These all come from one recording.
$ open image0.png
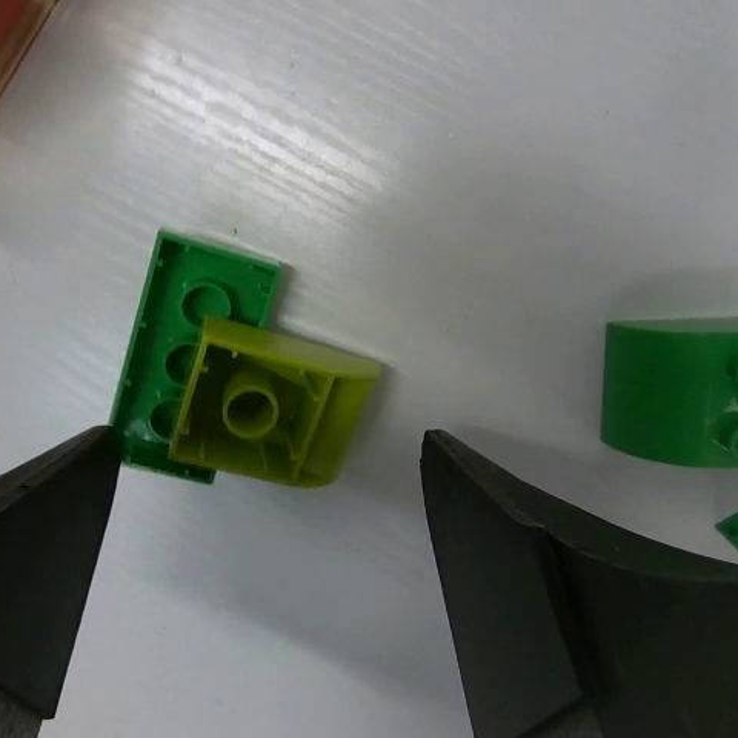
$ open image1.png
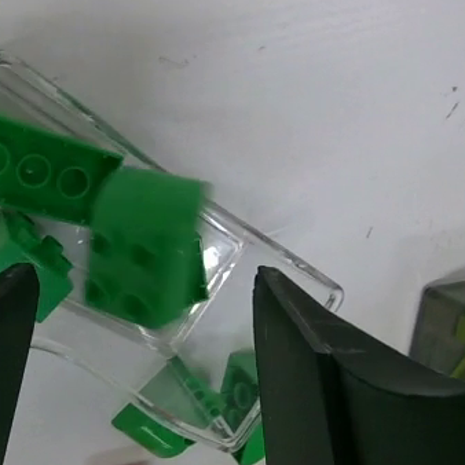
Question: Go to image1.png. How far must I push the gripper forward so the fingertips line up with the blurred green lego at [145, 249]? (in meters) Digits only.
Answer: 0.034

